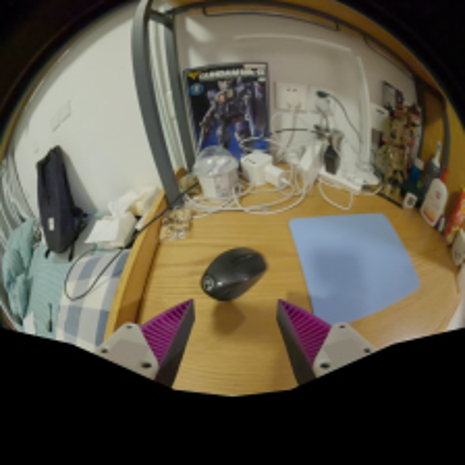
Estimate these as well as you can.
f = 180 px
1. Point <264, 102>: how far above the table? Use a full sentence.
Measured up from the table, point <264, 102> is at 0.195 meters.
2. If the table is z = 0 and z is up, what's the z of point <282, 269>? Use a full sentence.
Measured up from the table, point <282, 269> is at 0.000 meters.
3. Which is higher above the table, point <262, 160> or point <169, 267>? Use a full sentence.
The one that's higher is point <262, 160>.
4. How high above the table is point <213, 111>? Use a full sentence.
Point <213, 111> is 0.181 meters above the table.
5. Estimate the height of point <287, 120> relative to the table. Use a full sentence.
Point <287, 120> is 0.131 meters above the table.
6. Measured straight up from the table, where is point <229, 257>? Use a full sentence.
Relative to the table, the height of point <229, 257> is 0.035 meters.
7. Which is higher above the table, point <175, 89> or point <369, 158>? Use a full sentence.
Of point <175, 89> and point <369, 158>, point <175, 89> is higher.
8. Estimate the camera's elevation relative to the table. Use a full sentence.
The camera is 0.246 meters above the table.
